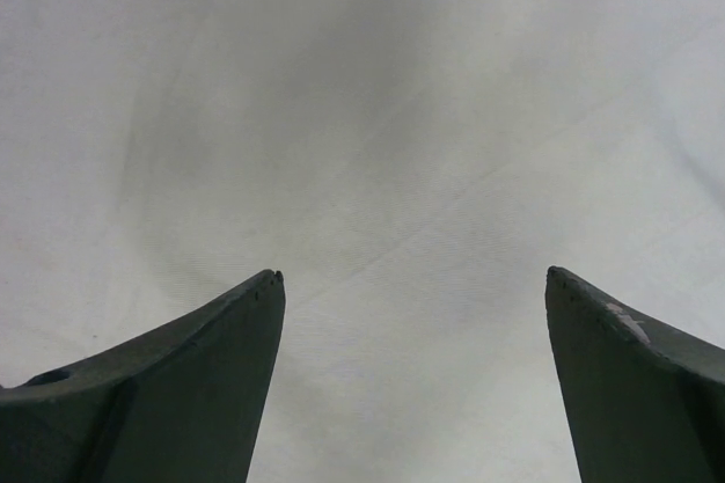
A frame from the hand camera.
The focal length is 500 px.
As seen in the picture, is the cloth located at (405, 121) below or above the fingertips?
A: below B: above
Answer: B: above
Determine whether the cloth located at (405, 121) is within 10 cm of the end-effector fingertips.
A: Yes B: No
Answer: A: Yes
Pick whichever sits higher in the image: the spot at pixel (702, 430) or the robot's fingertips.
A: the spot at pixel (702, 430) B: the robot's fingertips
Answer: B: the robot's fingertips
